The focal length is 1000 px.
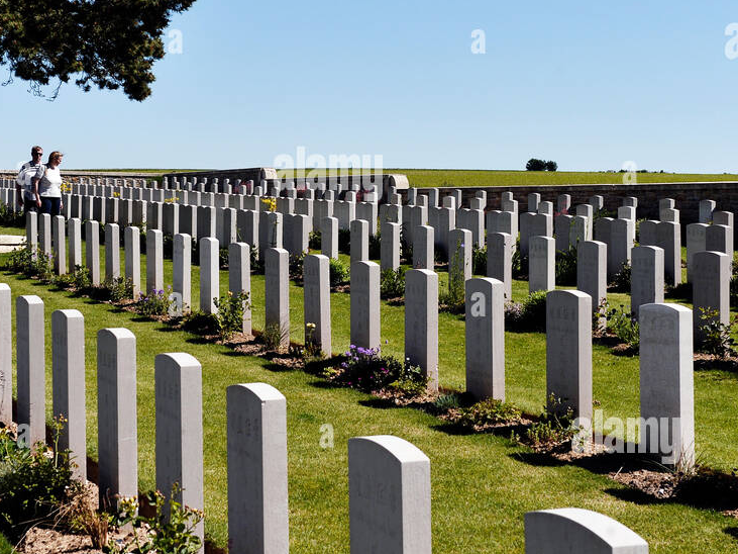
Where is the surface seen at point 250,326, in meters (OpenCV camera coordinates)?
(-1.25, 0.51, 10.58)

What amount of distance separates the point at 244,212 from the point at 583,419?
400 inches

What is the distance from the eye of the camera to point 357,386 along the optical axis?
330 inches

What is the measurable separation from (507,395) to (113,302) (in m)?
6.23

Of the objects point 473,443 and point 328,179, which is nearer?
point 473,443

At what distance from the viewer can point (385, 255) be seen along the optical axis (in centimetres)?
1392

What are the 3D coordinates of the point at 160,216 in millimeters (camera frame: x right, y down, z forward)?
(-3817, -1097, 18154)

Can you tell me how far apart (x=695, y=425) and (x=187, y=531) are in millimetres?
4353

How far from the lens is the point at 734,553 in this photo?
16.5 feet

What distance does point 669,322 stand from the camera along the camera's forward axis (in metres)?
6.03

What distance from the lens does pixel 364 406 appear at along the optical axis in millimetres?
7782

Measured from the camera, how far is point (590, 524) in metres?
2.62

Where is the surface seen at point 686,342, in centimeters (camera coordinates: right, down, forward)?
(186, 38, 601)

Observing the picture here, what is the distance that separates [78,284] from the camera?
45.4 ft

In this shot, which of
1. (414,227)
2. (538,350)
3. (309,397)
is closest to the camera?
(309,397)

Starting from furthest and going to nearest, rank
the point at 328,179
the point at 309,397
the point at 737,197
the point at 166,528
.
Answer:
1. the point at 328,179
2. the point at 737,197
3. the point at 309,397
4. the point at 166,528

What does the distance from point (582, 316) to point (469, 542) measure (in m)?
2.17

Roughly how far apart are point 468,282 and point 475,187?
1790cm

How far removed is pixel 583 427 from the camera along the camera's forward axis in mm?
6689

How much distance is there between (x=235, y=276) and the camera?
10.6 metres

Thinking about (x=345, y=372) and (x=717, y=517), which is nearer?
(x=717, y=517)

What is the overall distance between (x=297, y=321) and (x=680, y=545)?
683 cm

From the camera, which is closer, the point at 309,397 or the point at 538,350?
the point at 309,397
